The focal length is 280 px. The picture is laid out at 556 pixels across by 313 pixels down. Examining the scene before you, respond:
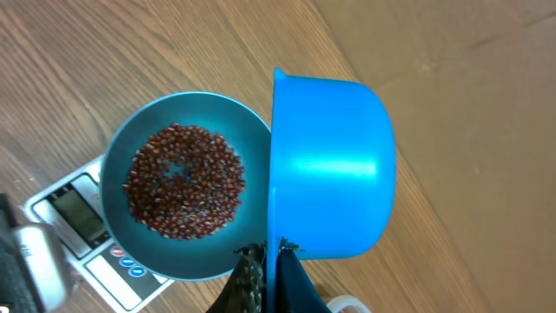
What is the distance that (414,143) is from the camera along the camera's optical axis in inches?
20.19

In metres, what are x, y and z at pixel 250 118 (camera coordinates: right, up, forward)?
(-0.025, 0.037, 0.283)

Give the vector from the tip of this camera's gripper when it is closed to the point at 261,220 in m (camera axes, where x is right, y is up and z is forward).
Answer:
(-0.015, -0.034, 0.202)

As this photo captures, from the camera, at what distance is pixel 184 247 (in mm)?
284

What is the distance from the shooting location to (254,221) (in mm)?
302

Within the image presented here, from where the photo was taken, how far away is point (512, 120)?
0.390 m

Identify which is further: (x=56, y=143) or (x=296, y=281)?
(x=56, y=143)

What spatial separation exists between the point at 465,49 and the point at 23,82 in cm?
52.2

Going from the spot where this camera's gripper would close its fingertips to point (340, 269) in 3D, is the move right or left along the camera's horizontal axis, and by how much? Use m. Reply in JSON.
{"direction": "right", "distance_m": 0.100}

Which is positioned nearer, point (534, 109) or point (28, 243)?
point (28, 243)

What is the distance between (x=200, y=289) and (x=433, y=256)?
0.450m

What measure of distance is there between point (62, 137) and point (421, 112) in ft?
1.644

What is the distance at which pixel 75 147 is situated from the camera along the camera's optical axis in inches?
11.47

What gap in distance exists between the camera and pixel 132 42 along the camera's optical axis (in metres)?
0.328

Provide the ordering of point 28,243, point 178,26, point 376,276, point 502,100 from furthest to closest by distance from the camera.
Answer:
point 376,276 → point 502,100 → point 178,26 → point 28,243

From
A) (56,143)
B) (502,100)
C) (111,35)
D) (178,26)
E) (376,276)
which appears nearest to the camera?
(56,143)

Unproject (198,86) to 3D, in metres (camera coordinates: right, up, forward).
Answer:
(-0.098, 0.088, 0.360)

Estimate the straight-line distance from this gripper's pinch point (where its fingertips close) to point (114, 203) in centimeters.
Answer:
19.7

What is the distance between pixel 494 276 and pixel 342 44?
54.8cm

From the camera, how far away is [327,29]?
0.478 meters

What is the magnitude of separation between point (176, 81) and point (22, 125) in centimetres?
15.9

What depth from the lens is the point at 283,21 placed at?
436mm

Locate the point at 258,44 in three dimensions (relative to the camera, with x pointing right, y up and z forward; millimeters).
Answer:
(-25, 161, 410)

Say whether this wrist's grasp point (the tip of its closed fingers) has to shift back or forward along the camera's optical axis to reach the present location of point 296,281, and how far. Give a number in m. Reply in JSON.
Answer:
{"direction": "back", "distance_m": 0.028}

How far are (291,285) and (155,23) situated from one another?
369 millimetres

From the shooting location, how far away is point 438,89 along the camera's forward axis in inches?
16.95
